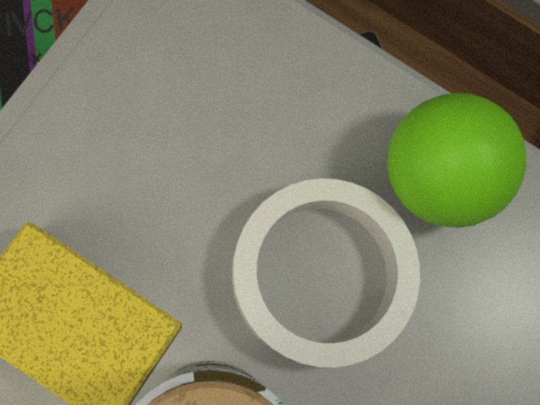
**How far off is the ball at (456, 160) from whoever took this picture? Use mm.**
329

**is pixel (397, 38) more distant from the lens than pixel (508, 134)
Reply YES or NO.**
YES.

**Depth of pixel (221, 190) from the viewer? Use mm.**
386

**Is pixel (487, 55) less than 1000 millimeters from the camera? Reply YES or NO.**
YES.

